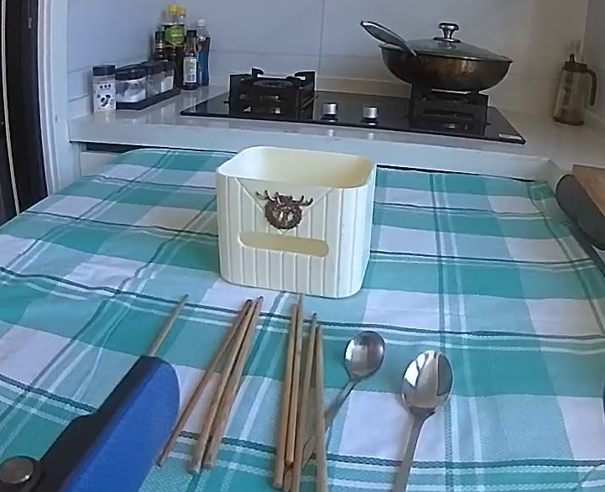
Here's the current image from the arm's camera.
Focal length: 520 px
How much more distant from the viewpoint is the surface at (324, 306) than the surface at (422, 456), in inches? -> 7.4 inches
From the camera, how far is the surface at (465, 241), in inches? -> 26.6 inches
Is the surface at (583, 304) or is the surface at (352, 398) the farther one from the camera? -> the surface at (583, 304)
